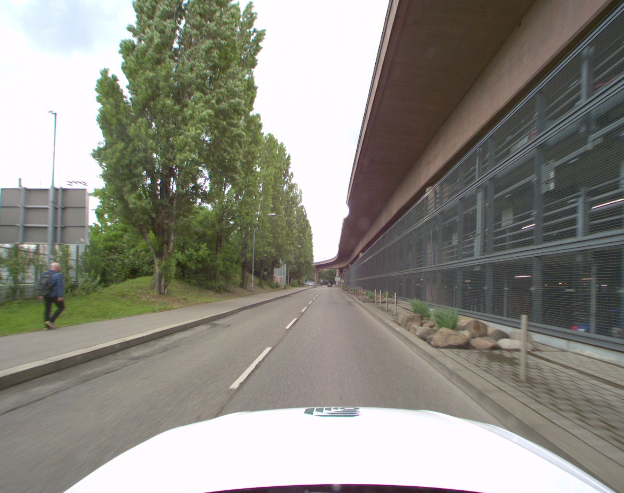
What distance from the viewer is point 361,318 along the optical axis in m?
13.8

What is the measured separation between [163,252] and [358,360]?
56.0 feet

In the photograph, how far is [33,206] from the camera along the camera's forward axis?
37.9ft

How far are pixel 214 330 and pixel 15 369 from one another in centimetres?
581

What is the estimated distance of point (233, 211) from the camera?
93.6ft

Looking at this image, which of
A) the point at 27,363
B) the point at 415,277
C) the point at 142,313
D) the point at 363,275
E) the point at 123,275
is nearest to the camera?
the point at 27,363

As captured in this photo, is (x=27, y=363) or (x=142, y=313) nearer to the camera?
(x=27, y=363)

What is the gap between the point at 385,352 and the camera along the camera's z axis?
7081mm

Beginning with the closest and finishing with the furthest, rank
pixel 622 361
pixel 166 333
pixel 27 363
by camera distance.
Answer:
pixel 622 361 → pixel 27 363 → pixel 166 333

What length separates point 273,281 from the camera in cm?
5883

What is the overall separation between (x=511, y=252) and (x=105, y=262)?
2586cm

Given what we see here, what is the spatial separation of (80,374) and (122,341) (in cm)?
222

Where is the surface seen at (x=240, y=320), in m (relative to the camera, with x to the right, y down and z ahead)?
(-2.86, 2.96, 13.60)

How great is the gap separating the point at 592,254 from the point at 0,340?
41.8 ft

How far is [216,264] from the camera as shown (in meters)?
28.6

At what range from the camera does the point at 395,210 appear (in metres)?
30.8

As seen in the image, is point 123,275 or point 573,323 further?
point 123,275

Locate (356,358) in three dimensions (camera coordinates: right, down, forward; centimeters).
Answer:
(89, 220, 649)

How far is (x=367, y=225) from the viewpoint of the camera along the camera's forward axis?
52.2 metres

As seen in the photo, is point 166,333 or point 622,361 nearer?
point 622,361

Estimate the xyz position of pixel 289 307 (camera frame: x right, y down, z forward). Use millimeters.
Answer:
(-1280, 3549, 19568)

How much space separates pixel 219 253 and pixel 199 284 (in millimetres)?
3242

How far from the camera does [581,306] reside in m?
6.17
